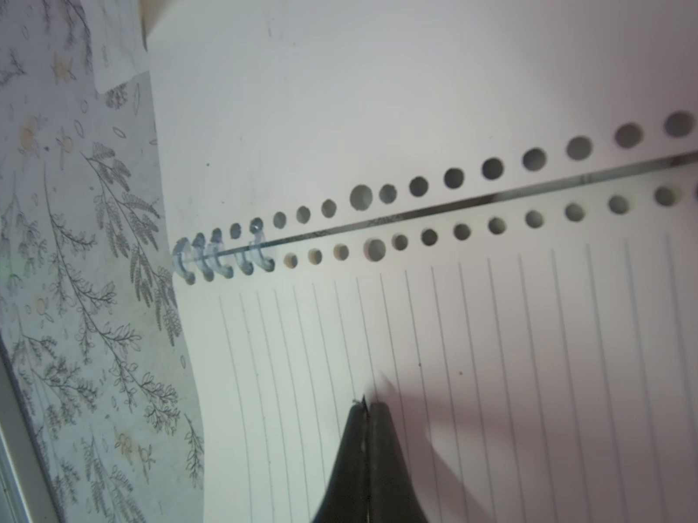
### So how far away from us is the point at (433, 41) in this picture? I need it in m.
~0.080 m

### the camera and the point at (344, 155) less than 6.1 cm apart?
nope

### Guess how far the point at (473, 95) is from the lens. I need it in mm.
~78 mm

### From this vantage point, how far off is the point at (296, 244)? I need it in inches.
~4.0 in

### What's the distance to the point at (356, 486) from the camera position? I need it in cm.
~6.4 cm

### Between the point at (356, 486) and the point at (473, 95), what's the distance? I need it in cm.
~9.5 cm

